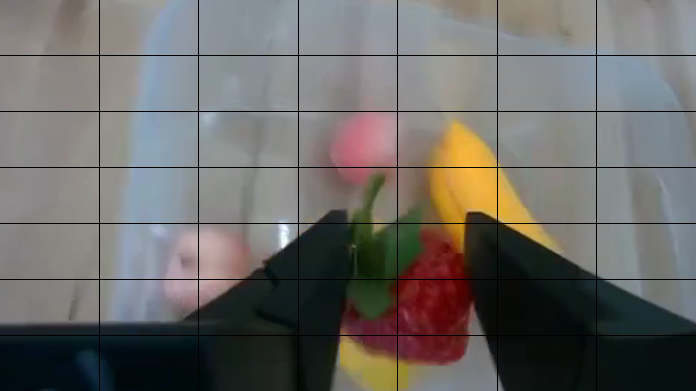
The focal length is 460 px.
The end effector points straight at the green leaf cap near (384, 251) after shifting 0.2 inches left and 0.1 inches down.
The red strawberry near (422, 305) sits 0.7 inches from the gripper's fingertips.
